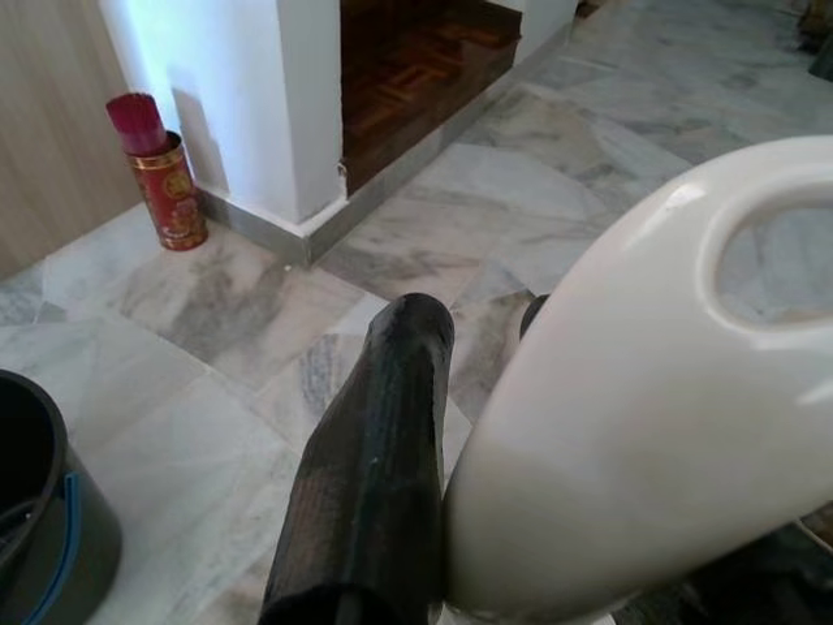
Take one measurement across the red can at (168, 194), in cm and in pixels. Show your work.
Real span ≈ 9.3 cm
Opposite edges: (148, 202), (194, 184)
Span in the image = sqrt((194 - 148)^2 + (202 - 184)^2) = 49 px
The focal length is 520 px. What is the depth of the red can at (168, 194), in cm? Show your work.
Depth = focal length * real span / span in the image = 520 * 9.3 / 49 = 98.7 cm
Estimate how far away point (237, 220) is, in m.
1.131
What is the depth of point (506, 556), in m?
0.064
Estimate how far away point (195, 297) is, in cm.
103.2
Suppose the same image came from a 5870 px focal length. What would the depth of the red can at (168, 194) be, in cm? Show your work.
Depth = focal length * real span / span in the image = 5870 * 9.3 / 49 = 1114.1 cm
